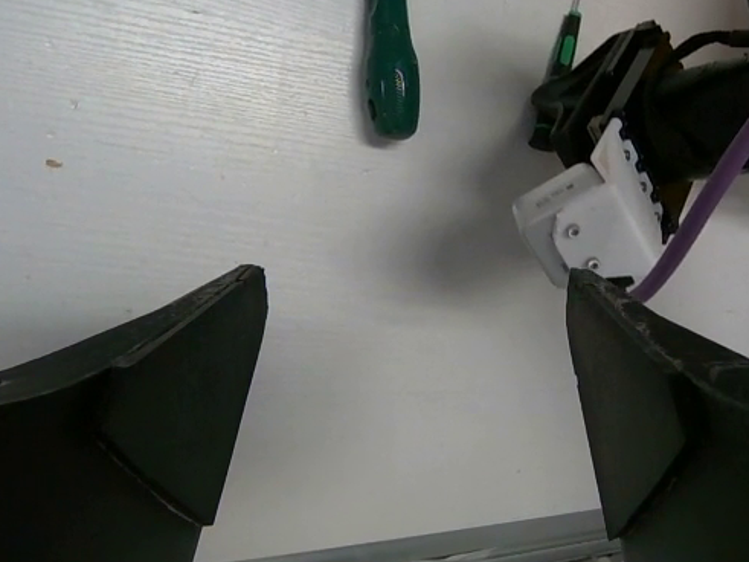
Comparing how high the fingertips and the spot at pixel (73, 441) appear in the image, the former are higher.
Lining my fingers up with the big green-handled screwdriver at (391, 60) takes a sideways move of 2.1 cm left.
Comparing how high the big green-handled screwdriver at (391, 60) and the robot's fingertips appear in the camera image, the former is higher.
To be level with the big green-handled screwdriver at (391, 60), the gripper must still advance 19.3 cm.
